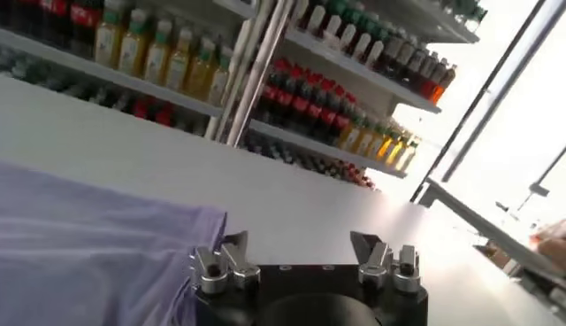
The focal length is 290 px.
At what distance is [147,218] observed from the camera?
1.025 ft

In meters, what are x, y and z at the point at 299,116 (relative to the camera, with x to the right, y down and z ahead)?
(0.067, -0.210, 1.204)

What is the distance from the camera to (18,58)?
99.1 centimetres

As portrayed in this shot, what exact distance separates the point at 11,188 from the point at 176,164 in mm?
194

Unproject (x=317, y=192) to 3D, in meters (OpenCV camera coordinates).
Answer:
(0.067, 0.049, 0.578)

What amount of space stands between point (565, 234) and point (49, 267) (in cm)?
132.7

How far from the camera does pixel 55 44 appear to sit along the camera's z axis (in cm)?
86.8

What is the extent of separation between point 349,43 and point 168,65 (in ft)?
2.284

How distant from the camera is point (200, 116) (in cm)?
129.2

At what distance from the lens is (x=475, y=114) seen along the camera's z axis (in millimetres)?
2270

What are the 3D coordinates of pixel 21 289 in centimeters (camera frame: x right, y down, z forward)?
(-17.9, 8.3, 19.8)

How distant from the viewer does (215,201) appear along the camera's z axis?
1.297 feet

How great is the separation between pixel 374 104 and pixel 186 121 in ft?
3.471

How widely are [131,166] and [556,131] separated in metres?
3.452

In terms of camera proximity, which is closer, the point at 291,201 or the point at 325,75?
the point at 291,201

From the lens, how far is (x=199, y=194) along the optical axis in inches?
15.49

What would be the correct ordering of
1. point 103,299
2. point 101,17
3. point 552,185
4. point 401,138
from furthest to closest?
point 552,185
point 401,138
point 101,17
point 103,299

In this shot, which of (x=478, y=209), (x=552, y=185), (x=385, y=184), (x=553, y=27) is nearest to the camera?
(x=478, y=209)

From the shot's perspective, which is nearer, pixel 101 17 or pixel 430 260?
pixel 430 260

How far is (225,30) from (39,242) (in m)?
1.254

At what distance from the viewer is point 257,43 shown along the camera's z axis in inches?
36.67

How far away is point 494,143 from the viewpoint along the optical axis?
2447mm
